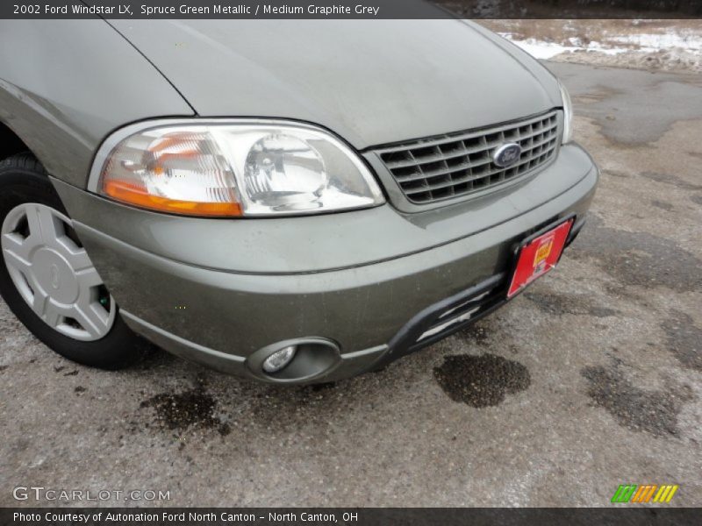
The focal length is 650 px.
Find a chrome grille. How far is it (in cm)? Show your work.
Pixel: (469, 158)
Opposite edges: (393, 175), (556, 137)
Size in pixels = √((556 - 393)² + (175 - 137)²) = 167 px
Actual size ≈ 39.1 cm
Distance from the camera = focal length × actual size / size in pixels = 650 × 39.1 / 167 = 152.2 cm
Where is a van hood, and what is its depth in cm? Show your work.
Pixel: (349, 75)
Opposite edges: (111, 23), (556, 89)
Size in pixels = √((556 - 111)² + (89 - 23)²) = 450 px
Actual size ≈ 102.7 cm
Distance from the camera = focal length × actual size / size in pixels = 650 × 102.7 / 450 = 148.3 cm
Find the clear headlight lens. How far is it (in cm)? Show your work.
Pixel: (236, 172)
Opposite edges: (104, 167), (370, 174)
Size in pixels = √((370 - 104)² + (174 - 167)²) = 266 px
Actual size ≈ 53.4 cm
Distance from the camera = focal length × actual size / size in pixels = 650 × 53.4 / 266 = 130.5 cm
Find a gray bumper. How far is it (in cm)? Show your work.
Pixel: (308, 268)
Opposite edges: (111, 290), (584, 211)
Size in pixels = √((584 - 111)² + (290 - 211)²) = 480 px
Actual size ≈ 99.7 cm
Distance from the camera = focal length × actual size / size in pixels = 650 × 99.7 / 480 = 135.0 cm
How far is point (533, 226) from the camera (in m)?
1.580
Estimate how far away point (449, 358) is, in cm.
194.4
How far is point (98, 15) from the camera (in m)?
1.387
